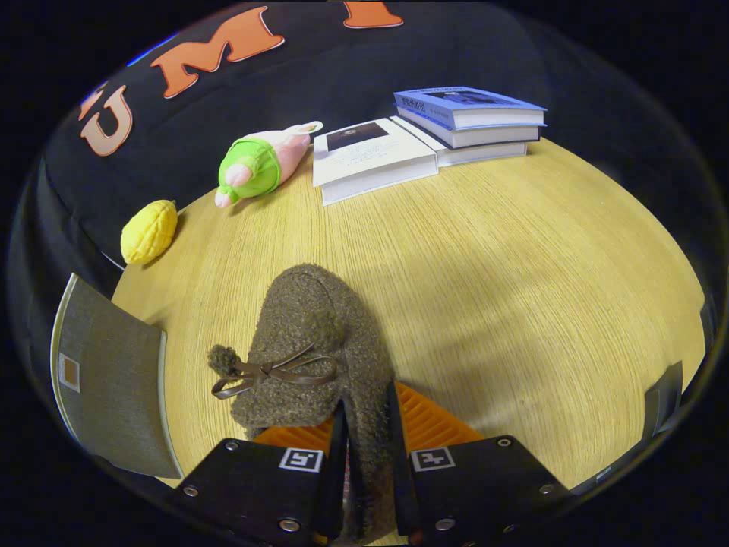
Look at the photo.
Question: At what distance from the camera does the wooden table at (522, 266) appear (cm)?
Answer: approximately 18.8 centimetres

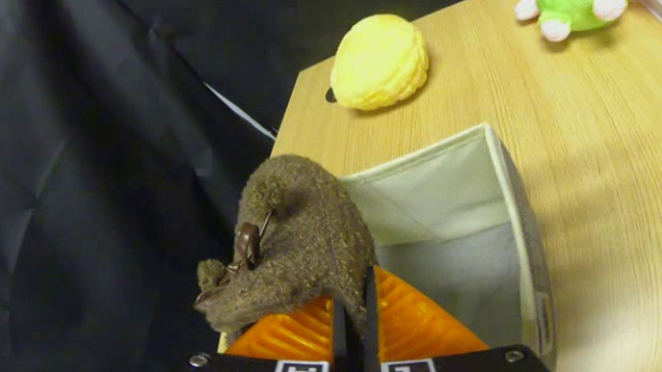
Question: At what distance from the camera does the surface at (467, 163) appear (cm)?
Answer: approximately 20.7 centimetres

